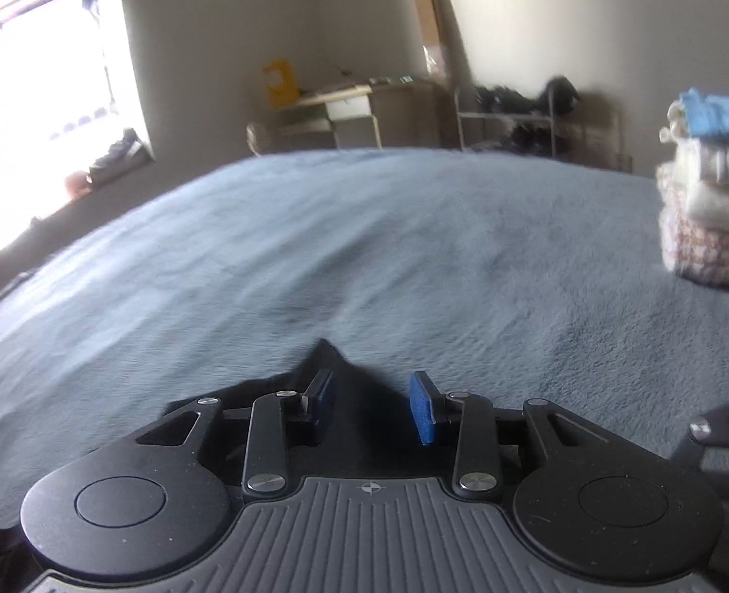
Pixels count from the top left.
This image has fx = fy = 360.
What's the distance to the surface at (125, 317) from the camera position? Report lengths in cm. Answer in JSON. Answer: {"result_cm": 30.7}
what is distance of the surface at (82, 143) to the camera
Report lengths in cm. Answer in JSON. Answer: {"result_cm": 157.8}
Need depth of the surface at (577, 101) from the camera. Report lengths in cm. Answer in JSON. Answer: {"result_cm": 105.2}
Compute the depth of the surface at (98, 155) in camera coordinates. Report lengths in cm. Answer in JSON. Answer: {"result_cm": 149.8}
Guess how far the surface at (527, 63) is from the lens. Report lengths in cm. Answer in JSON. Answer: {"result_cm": 117.2}
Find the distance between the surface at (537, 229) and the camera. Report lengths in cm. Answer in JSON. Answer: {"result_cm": 27.7}
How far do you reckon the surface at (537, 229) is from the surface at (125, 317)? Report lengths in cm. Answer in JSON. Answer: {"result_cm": 39.8}
